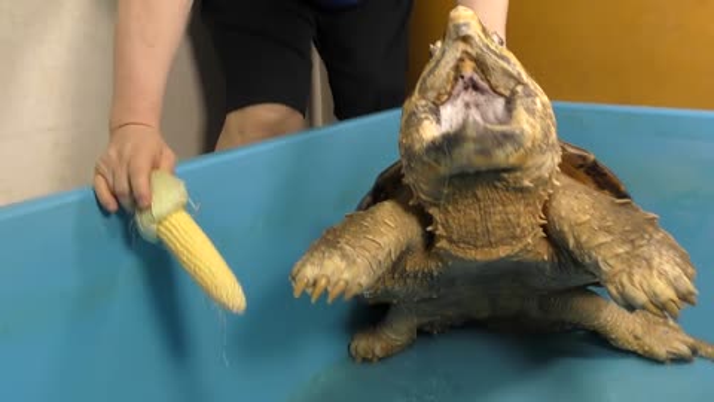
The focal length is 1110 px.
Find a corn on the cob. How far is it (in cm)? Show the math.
Position in the image: (188, 241)
Edge pixels: (152, 173), (238, 311)
Size in pixels = √((238 - 152)² + (311 - 173)²) = 163 px
Real size ≈ 19.0 cm
Distance from the camera = focal length × real size / size in pixels = 1110 × 19.0 / 163 = 129.4 cm
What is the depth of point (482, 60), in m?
1.227
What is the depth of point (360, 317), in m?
1.721
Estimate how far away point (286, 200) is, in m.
1.619
